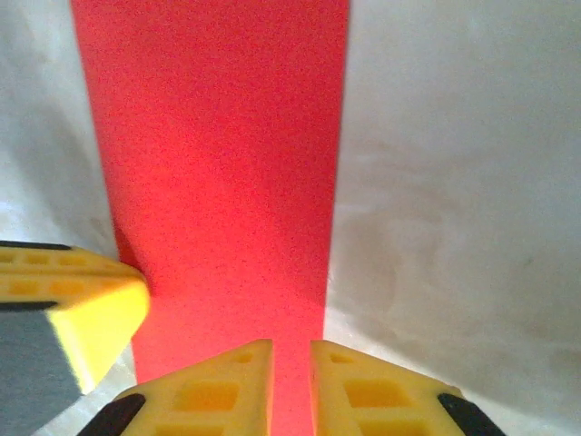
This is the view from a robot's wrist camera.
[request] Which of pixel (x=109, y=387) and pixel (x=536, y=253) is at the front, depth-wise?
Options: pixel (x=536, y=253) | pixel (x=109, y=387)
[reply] pixel (x=536, y=253)
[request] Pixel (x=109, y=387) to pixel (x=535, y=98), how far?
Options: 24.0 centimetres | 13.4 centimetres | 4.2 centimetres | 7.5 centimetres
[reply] 24.0 centimetres
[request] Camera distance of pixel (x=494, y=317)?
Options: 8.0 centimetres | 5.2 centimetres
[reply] 8.0 centimetres
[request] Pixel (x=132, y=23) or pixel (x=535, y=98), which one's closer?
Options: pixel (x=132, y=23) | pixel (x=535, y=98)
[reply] pixel (x=535, y=98)
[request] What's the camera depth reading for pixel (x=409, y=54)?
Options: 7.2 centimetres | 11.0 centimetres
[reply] 7.2 centimetres
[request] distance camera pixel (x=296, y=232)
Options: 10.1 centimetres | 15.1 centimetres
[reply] 10.1 centimetres
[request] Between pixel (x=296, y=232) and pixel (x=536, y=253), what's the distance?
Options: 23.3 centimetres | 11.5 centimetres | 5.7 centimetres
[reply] 5.7 centimetres
